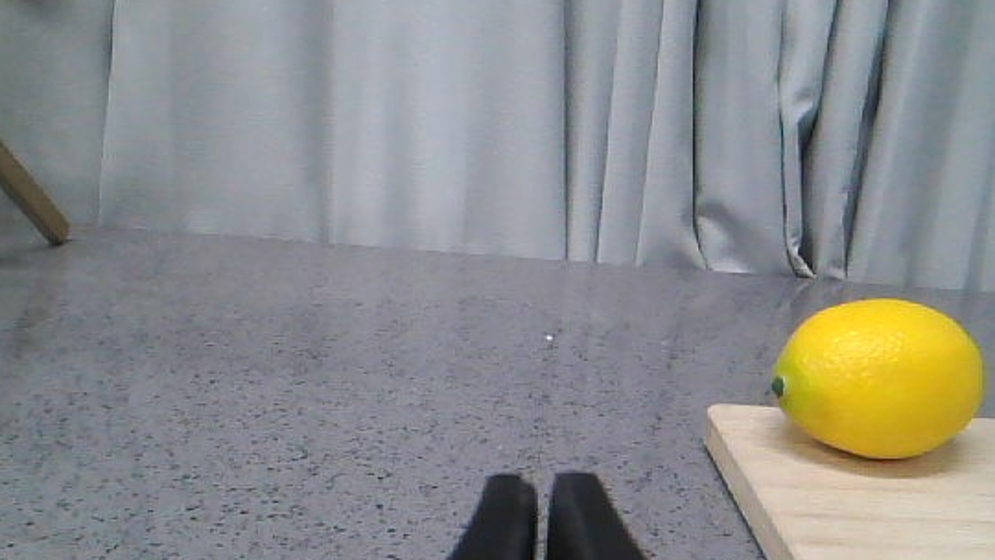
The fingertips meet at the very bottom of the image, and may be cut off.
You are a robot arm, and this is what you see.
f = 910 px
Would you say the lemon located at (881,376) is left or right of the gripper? Right.
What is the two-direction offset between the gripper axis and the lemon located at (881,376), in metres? Right by 0.133 metres and down by 0.086 metres.
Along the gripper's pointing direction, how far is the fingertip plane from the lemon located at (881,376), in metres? 0.216 metres.
